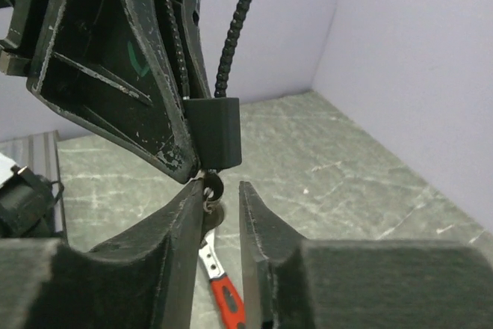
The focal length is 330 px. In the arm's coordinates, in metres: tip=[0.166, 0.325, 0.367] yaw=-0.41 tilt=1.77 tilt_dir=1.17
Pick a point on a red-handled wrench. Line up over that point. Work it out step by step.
Red-handled wrench: at (229, 302)
Going straight down, the gripper lands at: (219, 188)
Error right in the picture ≈ 0.025 m
Error up in the picture ≈ 0.112 m (as if seen from straight overhead; perspective puts the point's pixel below the landing spot)
Picture right, in the arm's axes = (cos(yaw), sin(yaw)) = (cos(-0.41), sin(-0.41)) = (0.917, -0.399)
Picture up, in the arm's axes = (-sin(yaw), cos(yaw)) = (0.399, 0.917)
Move = error right × picture right + error up × picture up = 0.025 × (0.917, -0.399) + 0.112 × (0.399, 0.917) = (0.068, 0.093) m
New position = tip + move = (0.166, 0.325) + (0.068, 0.093) = (0.234, 0.418) m
Length of the move = √(0.068² + 0.093²) = 0.115 m
Already lined up (within 0.02 m)? 0.115 ≥ 0.02, so no
